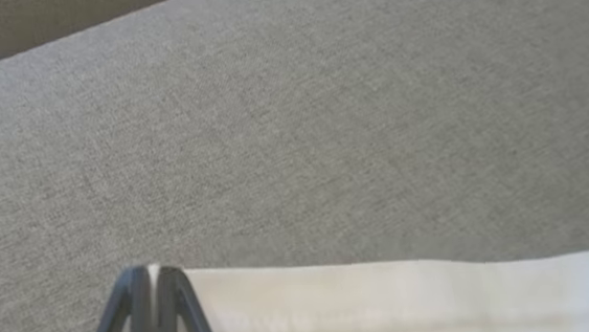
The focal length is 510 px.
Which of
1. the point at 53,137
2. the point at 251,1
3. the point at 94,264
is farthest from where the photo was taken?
the point at 251,1

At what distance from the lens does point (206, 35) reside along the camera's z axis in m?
0.18

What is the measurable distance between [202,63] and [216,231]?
6.1 centimetres

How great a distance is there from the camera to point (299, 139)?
0.16 meters

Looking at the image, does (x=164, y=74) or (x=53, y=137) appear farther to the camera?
(x=164, y=74)

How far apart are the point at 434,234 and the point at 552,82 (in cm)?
7.2

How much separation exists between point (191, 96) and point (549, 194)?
10.4cm

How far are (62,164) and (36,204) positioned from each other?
15 millimetres

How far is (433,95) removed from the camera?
176mm

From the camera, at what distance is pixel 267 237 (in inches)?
5.38

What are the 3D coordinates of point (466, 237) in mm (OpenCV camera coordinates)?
(44, 19, 150)

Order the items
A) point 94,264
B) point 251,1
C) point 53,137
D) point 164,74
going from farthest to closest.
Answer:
point 251,1 > point 164,74 > point 53,137 > point 94,264

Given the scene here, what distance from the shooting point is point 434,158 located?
16.2cm

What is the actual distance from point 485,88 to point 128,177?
11.4 centimetres

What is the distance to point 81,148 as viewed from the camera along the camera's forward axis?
0.14 meters

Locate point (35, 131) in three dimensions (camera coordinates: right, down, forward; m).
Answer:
(-0.076, -0.012, 0.142)

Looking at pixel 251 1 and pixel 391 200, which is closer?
pixel 391 200

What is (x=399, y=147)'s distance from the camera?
16.2 centimetres

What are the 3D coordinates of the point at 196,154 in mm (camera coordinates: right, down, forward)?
(-28, -4, 146)

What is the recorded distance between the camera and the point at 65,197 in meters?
0.13

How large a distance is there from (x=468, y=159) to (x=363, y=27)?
0.186 feet

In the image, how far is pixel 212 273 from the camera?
12.6cm
